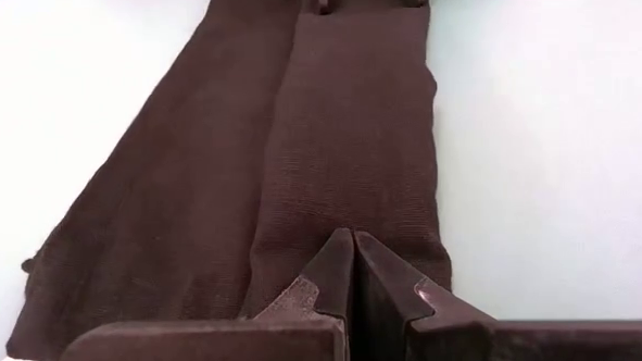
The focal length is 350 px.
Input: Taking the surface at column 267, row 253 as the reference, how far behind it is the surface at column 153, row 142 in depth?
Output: 5.4 centimetres
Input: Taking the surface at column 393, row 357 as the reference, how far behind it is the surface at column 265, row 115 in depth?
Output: 12.1 centimetres
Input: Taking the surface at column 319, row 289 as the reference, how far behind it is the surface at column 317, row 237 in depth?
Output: 6.1 centimetres
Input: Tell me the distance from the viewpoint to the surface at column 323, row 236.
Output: 13.0 centimetres
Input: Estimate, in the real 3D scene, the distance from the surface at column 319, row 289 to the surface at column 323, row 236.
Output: 6.1 centimetres
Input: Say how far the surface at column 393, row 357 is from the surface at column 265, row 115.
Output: 14.6 centimetres
